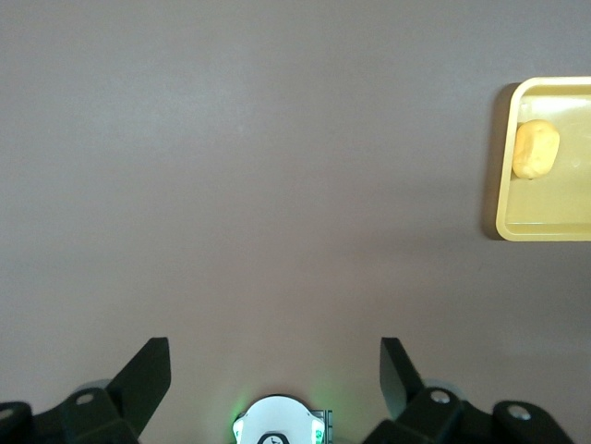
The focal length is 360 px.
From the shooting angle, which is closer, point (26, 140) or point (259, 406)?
point (26, 140)

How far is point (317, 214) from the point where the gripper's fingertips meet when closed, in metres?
0.477

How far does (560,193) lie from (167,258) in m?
0.705

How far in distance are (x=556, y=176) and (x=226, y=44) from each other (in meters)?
0.595

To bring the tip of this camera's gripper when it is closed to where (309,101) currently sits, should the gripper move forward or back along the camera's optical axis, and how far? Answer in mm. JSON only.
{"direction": "forward", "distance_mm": 426}

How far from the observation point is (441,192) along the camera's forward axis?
0.617 m

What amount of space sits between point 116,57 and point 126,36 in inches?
1.46

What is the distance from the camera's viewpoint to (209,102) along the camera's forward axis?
0.596 meters

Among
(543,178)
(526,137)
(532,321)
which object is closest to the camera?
(526,137)

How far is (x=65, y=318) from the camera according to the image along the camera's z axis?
0.698 m

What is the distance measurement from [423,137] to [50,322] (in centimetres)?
78.4

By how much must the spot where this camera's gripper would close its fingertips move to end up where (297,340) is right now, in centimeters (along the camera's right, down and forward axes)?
(0.9, 15.9, 52.5)

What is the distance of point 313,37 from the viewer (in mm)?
568

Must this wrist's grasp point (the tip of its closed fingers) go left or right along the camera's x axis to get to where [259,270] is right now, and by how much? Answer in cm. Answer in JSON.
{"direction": "left", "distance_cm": 6.2}

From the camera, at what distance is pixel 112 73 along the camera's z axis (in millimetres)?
591

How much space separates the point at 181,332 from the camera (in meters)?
0.695

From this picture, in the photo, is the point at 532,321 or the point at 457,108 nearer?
the point at 457,108

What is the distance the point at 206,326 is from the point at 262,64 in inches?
19.03

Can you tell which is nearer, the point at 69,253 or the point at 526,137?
the point at 526,137

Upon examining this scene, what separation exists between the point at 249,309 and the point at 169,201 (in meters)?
0.248

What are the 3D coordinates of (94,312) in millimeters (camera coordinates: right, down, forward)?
(-397, 168, 692)

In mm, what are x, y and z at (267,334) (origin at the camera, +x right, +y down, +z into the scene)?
(-59, 208, 688)

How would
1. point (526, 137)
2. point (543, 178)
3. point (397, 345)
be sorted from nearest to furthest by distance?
point (397, 345) → point (526, 137) → point (543, 178)

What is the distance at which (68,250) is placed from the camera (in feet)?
2.181

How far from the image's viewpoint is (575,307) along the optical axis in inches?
25.68

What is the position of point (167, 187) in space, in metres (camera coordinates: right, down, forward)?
(-0.231, -0.068, 0.631)

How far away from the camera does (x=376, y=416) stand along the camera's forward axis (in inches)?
28.36
